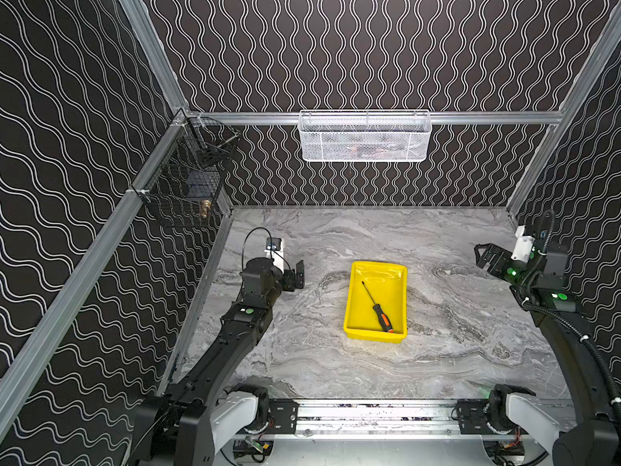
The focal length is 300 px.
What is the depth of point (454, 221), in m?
1.192
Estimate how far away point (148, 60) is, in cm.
80.7
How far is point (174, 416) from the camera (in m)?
0.437
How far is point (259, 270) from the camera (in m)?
0.627
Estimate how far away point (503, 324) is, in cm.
91.6
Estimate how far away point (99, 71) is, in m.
0.643
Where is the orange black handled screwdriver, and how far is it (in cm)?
(384, 320), 89.4 cm
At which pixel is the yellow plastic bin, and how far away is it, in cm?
(387, 284), 100.7 cm
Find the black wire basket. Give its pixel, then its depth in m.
(185, 188), 0.938 m
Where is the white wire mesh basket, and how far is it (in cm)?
(363, 136), 61.7 cm
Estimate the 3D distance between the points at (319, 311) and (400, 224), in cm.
47.2
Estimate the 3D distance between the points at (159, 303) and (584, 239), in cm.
122.8
